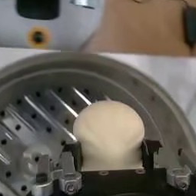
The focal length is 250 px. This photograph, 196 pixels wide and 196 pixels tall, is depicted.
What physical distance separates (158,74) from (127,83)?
23.3 centimetres

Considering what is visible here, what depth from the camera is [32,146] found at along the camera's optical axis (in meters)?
0.309

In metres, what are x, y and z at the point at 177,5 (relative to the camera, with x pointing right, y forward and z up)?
(0.455, 1.431, 0.534)

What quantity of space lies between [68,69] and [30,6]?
29.66 inches

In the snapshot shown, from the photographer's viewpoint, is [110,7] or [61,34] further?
[110,7]

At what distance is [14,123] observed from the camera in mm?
306

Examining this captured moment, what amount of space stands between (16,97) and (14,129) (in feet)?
0.127

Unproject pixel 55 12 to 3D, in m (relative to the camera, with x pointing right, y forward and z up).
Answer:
(-0.168, 0.996, 0.339)

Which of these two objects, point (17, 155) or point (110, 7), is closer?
point (17, 155)

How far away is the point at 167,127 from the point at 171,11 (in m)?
1.252

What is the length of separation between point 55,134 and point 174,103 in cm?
14.7

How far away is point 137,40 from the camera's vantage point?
133.8 cm

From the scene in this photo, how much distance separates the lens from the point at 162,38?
138.2 cm

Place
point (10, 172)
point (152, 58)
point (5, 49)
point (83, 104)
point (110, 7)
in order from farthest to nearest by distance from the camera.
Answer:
point (110, 7), point (152, 58), point (5, 49), point (83, 104), point (10, 172)

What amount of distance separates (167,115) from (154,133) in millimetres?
44

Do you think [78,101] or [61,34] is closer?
[78,101]

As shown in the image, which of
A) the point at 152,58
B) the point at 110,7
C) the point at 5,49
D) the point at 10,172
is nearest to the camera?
the point at 10,172

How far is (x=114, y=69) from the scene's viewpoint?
0.279 meters

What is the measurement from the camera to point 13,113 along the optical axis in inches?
12.06

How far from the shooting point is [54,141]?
0.317 metres

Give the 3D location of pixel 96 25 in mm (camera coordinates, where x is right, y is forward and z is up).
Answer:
(-7, 1065, 310)

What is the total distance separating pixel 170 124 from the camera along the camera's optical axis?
326 mm

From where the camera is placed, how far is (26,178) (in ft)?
0.998
